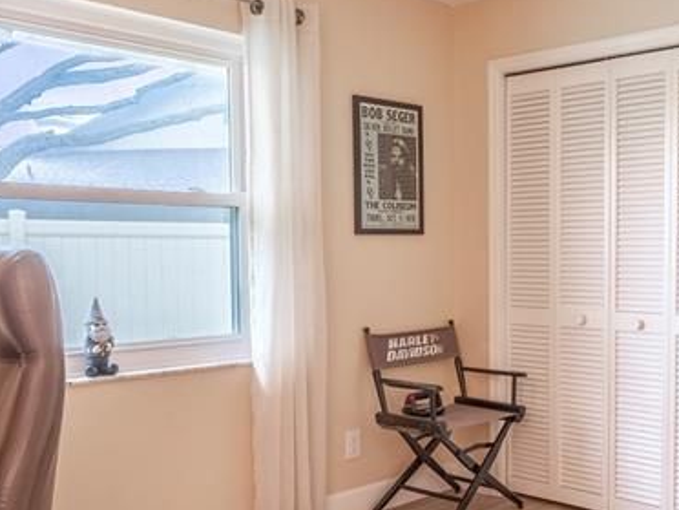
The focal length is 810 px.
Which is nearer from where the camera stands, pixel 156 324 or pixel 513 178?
pixel 156 324

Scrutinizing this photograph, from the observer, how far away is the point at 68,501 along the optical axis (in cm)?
296

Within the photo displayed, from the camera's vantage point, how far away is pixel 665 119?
3.30 m

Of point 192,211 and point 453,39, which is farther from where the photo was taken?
point 453,39

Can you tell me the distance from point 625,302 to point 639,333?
6.1 inches

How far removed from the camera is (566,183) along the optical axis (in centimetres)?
371

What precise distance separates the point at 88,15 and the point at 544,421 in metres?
2.59

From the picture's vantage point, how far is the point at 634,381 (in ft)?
11.4

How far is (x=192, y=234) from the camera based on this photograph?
3.37 meters

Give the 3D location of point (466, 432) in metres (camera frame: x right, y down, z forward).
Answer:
(0.68, 0.93, 4.15)

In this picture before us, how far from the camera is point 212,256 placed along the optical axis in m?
3.43

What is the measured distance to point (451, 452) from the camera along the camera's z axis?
3678 millimetres

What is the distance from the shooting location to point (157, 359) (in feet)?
10.6

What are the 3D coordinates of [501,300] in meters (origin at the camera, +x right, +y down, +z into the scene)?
(0.82, 0.23, 3.98)

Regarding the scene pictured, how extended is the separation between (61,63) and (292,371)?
1.40 meters

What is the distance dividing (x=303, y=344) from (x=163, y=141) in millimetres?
958

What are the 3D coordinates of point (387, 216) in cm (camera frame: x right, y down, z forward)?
(25, -17, 386)

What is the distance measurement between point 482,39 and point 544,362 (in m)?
1.63

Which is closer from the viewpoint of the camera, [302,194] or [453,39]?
[302,194]

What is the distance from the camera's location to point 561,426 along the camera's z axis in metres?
3.77

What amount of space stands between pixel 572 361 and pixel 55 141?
2335mm
